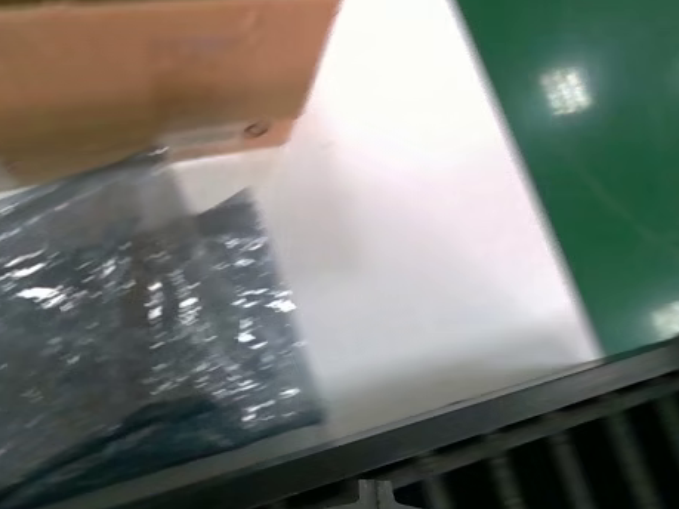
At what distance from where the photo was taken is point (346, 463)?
0.843 feet

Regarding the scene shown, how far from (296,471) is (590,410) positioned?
0.173 meters

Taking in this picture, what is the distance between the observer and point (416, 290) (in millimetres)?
458

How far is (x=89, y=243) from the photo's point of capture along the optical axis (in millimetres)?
350

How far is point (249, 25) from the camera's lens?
314 mm

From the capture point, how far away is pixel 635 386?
0.330 meters

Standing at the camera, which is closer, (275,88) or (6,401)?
(6,401)

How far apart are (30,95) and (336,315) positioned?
0.242 m

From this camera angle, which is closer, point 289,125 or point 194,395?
point 194,395

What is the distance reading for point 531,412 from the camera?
293 mm

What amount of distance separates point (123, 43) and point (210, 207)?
15.5 centimetres

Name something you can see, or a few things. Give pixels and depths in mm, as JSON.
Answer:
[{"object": "box", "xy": [89, 45], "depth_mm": 291}, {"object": "bags", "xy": [74, 354], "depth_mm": 321}]

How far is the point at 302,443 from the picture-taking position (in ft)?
1.277

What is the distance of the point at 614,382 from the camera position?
12.06 inches

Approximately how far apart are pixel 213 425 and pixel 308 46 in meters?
0.230

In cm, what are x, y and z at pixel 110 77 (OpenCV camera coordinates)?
(-12.4, -9.6, 31.8)

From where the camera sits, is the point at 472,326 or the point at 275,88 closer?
the point at 275,88

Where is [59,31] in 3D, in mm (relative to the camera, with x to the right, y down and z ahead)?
(-132, -105, 277)
